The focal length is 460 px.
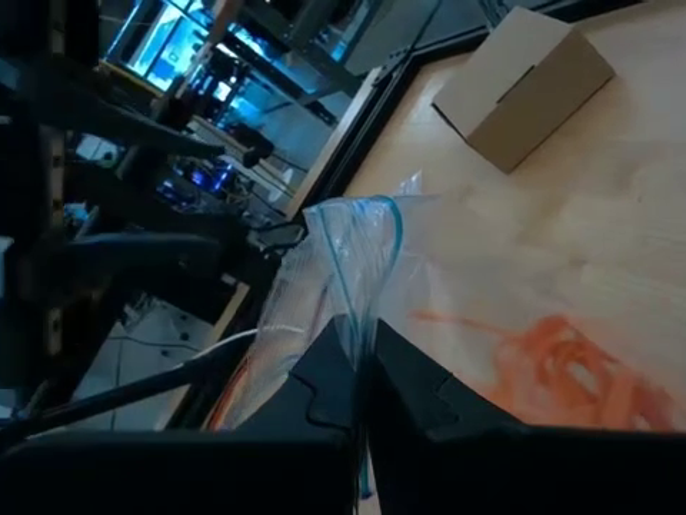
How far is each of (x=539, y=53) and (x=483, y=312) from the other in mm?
194

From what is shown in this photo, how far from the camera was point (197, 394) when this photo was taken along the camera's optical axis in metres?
0.638

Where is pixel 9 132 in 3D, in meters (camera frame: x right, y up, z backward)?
(-0.142, 0.053, -0.186)

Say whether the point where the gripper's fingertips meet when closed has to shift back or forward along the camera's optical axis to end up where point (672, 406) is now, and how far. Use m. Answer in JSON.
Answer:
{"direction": "forward", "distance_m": 0.111}

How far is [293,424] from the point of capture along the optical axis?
0.060 m

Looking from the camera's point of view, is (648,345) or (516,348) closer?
(648,345)

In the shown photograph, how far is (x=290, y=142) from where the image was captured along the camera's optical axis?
10.961 feet

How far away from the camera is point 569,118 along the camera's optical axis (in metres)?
0.372

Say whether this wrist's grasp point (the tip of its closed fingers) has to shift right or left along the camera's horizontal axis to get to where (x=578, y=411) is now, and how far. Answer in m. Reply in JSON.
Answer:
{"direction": "right", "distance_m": 0.121}

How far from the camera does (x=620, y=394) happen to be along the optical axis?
0.240m

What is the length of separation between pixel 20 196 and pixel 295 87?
2598 millimetres

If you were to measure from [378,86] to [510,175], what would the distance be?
0.368 m

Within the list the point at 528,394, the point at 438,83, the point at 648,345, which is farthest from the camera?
the point at 438,83

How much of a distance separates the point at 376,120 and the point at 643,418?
50.8 cm

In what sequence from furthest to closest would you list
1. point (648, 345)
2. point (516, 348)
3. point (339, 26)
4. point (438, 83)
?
point (339, 26) > point (438, 83) > point (516, 348) > point (648, 345)

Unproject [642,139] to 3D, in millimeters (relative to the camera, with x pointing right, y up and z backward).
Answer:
(190, 75, -310)

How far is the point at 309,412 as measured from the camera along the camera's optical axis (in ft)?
0.207

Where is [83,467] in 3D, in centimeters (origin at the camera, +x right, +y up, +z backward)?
(-2.0, -1.6, -3.4)

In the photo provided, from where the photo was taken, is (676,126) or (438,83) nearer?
(676,126)

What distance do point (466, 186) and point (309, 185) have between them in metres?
0.335

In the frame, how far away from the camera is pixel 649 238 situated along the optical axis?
0.892ft

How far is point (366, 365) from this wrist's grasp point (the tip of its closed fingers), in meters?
0.026

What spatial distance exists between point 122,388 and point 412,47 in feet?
1.992

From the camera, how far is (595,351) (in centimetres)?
26.2

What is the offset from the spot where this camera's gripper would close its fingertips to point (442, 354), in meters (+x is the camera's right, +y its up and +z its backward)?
(0.070, -0.052, -0.240)

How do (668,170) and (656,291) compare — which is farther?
(668,170)

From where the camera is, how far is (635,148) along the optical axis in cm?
31.0
